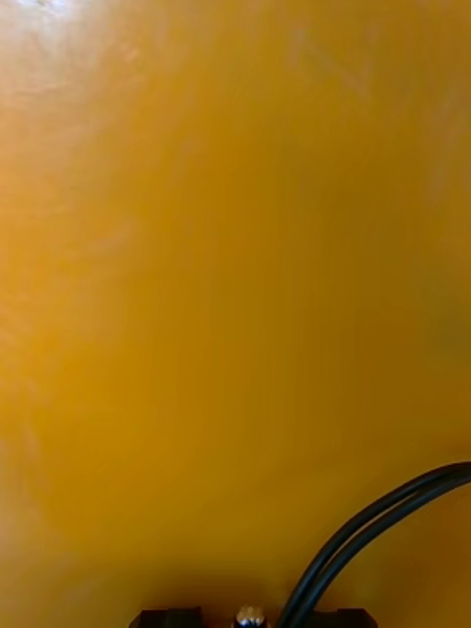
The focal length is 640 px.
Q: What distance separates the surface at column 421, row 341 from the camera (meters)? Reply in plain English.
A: Roughly 0.086m.
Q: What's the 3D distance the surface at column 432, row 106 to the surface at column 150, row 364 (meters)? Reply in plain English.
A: They're about 0.047m apart.
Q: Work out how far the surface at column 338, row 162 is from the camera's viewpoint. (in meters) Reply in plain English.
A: Roughly 0.076m from the viewpoint.
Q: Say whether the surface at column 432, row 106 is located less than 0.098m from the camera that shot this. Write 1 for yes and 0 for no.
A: 1
